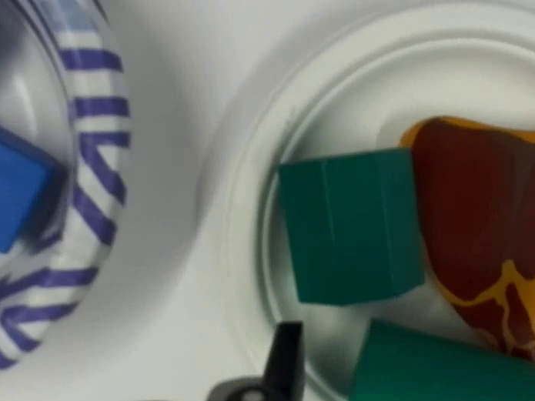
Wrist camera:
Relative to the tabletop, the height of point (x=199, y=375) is 0.0 centimetres.
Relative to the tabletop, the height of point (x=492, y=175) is 2.2 centimetres.
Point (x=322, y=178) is 3.4 centimetres above the tabletop.
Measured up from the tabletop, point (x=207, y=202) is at 0.0 centimetres.
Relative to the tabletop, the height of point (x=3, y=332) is 4.3 centimetres.
